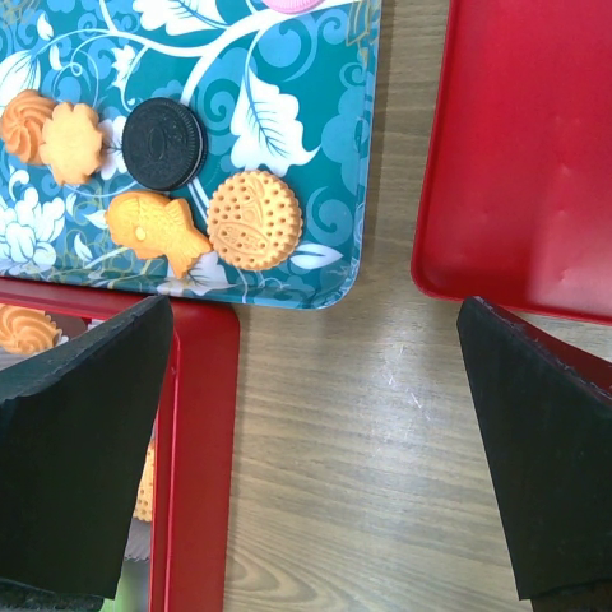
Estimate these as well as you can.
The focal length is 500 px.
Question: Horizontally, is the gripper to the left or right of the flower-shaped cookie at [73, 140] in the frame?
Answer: Right.

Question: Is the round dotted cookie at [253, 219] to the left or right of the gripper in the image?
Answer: Left.

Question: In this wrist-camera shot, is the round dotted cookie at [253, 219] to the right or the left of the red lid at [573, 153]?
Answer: Left.

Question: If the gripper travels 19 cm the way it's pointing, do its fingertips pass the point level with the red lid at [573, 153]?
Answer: Yes.

